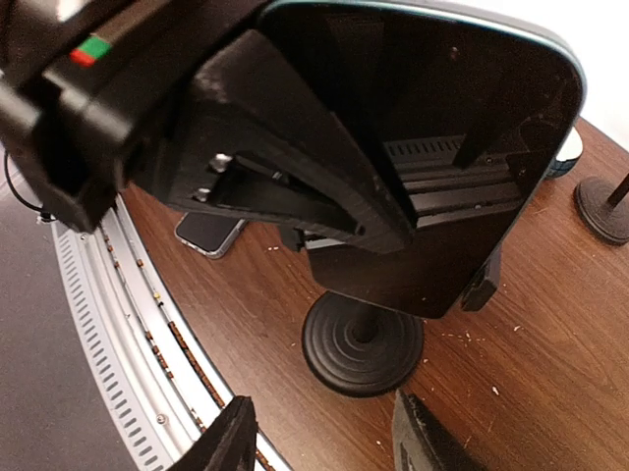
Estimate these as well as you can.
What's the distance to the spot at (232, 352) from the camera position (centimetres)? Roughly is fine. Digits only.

30

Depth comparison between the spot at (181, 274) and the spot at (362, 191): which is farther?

spot at (181, 274)

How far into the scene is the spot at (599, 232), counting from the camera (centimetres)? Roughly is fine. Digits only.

32

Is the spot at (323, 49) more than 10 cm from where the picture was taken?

no

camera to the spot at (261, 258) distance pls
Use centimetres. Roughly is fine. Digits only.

35

